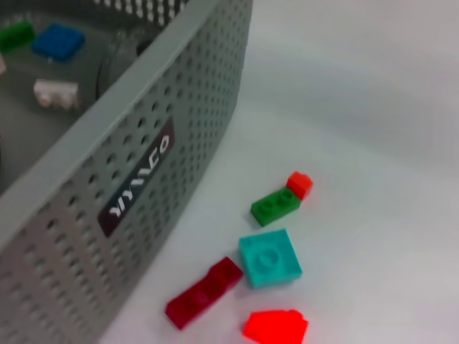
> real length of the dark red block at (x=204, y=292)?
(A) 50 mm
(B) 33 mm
(A)
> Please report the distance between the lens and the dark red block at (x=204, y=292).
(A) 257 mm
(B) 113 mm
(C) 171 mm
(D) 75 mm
(A)
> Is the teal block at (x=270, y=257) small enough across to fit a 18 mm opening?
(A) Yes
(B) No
(B)
